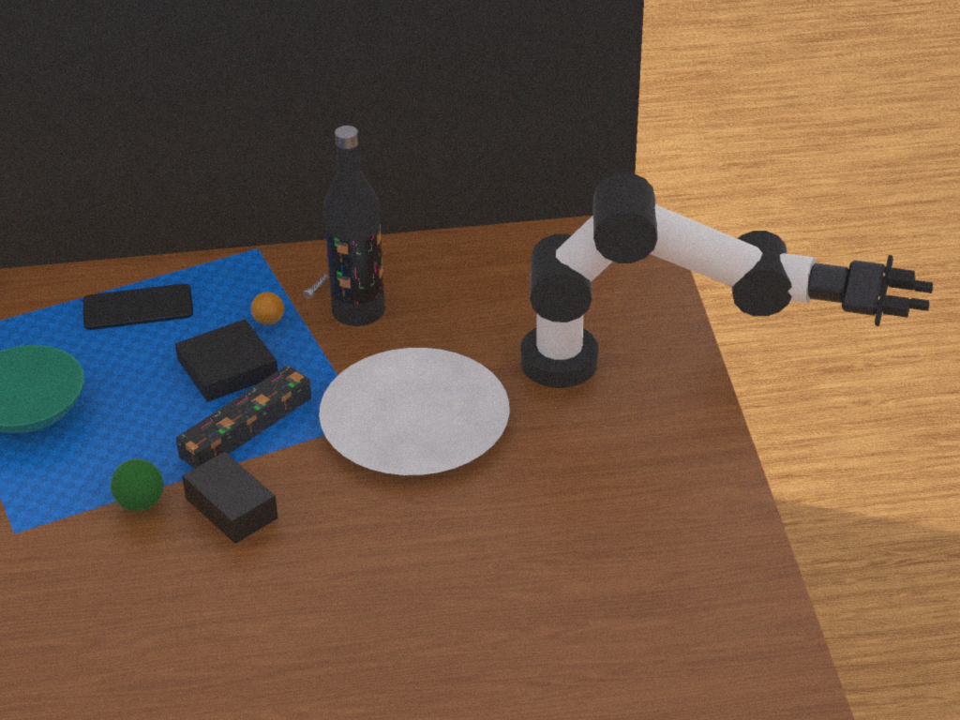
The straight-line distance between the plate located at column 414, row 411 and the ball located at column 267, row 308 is 0.28 m.
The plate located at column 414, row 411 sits 2.48 m from the camera.
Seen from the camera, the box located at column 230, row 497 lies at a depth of 2.31 m.
